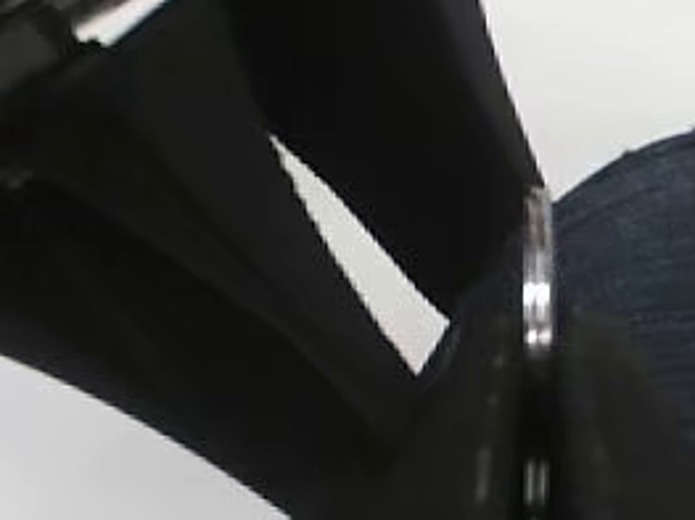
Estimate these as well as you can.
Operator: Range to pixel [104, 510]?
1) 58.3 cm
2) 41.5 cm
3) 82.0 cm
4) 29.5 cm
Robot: 2) 41.5 cm
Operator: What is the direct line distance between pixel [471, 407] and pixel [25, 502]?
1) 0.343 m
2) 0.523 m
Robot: 1) 0.343 m
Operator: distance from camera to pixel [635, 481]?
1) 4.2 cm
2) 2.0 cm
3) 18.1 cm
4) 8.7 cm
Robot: 4) 8.7 cm
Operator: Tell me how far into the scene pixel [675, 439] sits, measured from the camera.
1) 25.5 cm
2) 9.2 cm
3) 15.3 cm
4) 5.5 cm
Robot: 2) 9.2 cm
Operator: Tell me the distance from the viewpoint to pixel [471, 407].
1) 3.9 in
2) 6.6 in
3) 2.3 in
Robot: 1) 3.9 in
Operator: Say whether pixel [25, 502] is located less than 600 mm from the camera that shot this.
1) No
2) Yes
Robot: 2) Yes
